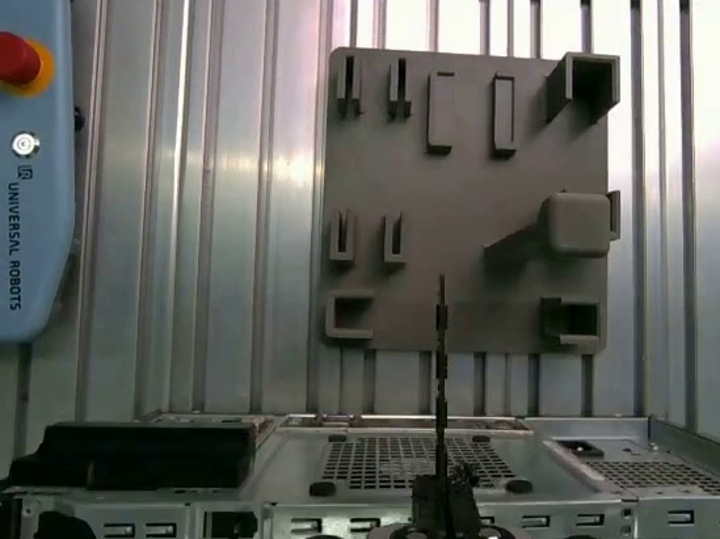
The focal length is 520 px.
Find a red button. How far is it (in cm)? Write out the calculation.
Pixel: (15, 62)
Endpoints: (15, 36), (15, 84)
Span in pixels = 84 - 36 = 48 px
Actual span: about 2.8 cm
Depth = focal length * actual span / span in pixels = 520 * 2.8 / 48 = 30.3 cm
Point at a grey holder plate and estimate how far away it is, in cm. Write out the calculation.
Pixel: (467, 164)
Endpoints: (468, 351), (475, 57)
Span in pixels = sqrt((475 - 468)^2 + (351 - 57)^2) = 294 px
Actual span: about 21.5 cm
Depth = focal length * actual span / span in pixels = 520 * 21.5 / 294 = 38.0 cm
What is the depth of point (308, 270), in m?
0.37
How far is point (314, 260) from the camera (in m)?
0.37
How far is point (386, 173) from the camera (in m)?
0.37
